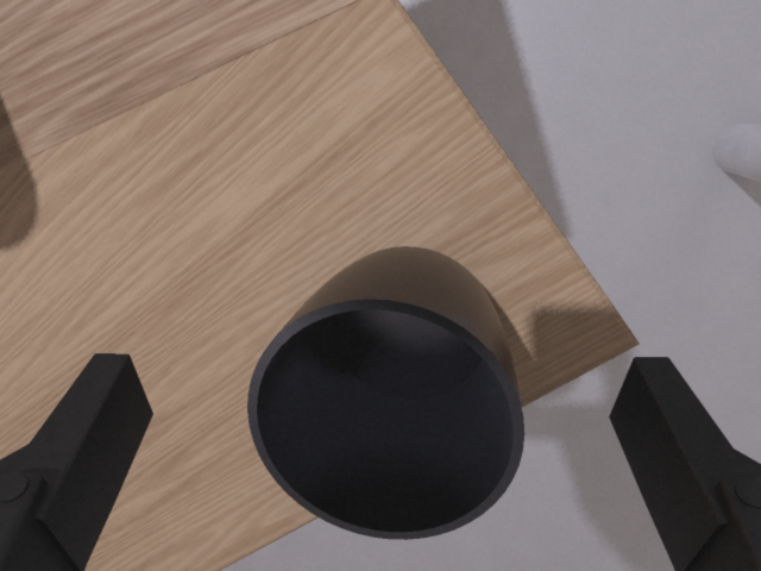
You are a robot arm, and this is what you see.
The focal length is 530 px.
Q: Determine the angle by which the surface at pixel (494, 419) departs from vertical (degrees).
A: Approximately 3°
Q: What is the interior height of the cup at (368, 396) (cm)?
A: Approximately 7.1cm
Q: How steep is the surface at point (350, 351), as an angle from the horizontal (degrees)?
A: Approximately 0°
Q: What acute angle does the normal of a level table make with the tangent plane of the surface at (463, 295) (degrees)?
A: Approximately 2°
